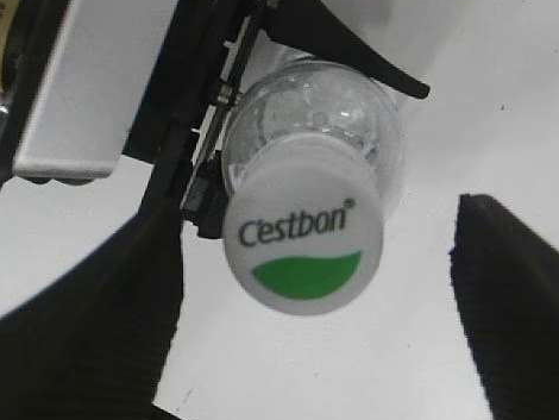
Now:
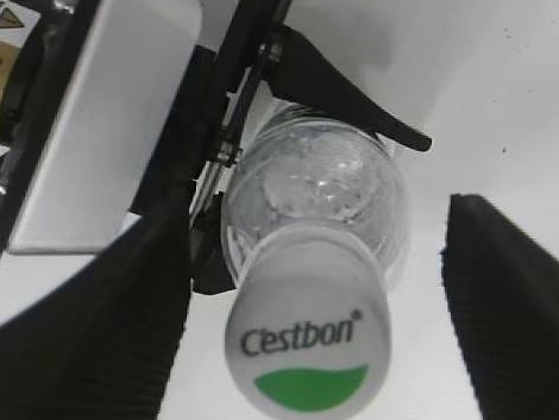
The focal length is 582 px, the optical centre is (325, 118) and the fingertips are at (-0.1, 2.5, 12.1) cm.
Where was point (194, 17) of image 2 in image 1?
out of view
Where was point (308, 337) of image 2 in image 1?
[303, 226]
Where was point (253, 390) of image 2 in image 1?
[251, 281]
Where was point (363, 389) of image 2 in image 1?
[356, 277]
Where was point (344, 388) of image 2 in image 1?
[338, 275]
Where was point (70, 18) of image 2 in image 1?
out of view
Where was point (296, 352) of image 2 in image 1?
[292, 241]
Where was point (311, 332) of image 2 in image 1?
[306, 221]
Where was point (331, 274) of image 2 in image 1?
[325, 167]
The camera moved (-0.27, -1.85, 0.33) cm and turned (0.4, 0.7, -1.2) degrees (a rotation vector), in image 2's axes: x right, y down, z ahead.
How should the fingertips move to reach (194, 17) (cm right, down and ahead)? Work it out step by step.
Match in image 1: out of view, so can't triangulate
Estimated depth ≈ 13.3 cm
Right of the camera = (x - centre x) * depth / focal length = (194 - 325) * 13.3 / 582 = -3.0 cm
Down from the camera = (y - centre y) * depth / focal length = (17 - 118) * 13.3 / 582 = -2.3 cm
Offset = (right, down, depth) - fingertips = (-3.0, -2.3, 13.3) - (-0.1, 2.5, 12.1) = (-2.9, -4.8, 1.2) cm
Between the fingers? no
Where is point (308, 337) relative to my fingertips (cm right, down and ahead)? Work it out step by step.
Match in image 1: (303, 226)
Lens distortion: small
Corrected for the turn = (303, 226) rotated by (-0.4, -0.7, 1.2) degrees = (294, 230)
Shift in y = 230 - 337 = -107 px
Pixels from centre = 230 - 118 = 112 px
Depth = (focal length * move down - pixels from centre * move ahead) / shift = (582 * (-1.85) - 112 * 0.33) / (-107) = (-1076.7 - 36.96) / (-107) = -1113.66 / (-107) = 10.4 cm
Right of the camera = (x - centre x) * depth / focal length = (308 - 325) * 10.4 / 582 = -0.3 cm
Down from the camera = (y - centre y) * depth / focal length = (337 - 118) * 10.4 / 582 = 3.9 cm
Offset = (right, down, depth) - fingertips = (-0.3, 3.9, 10.4) - (-0.1, 2.5, 12.1) = (-0.2, 1.4, -1.7) cm
Between the fingers? yes
